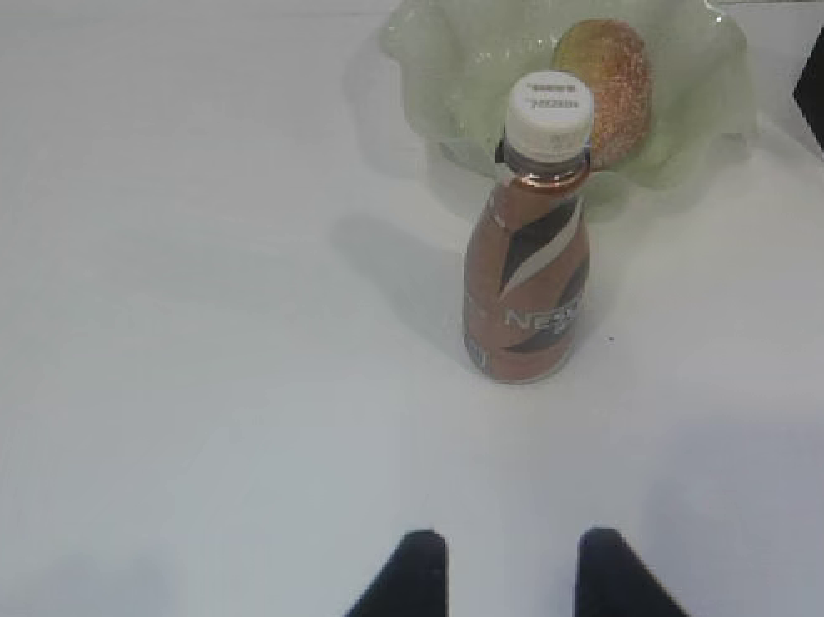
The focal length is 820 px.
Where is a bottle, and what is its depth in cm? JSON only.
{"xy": [526, 254], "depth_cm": 34.3}
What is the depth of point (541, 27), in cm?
54.0
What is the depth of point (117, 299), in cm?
44.0
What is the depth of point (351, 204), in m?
0.484
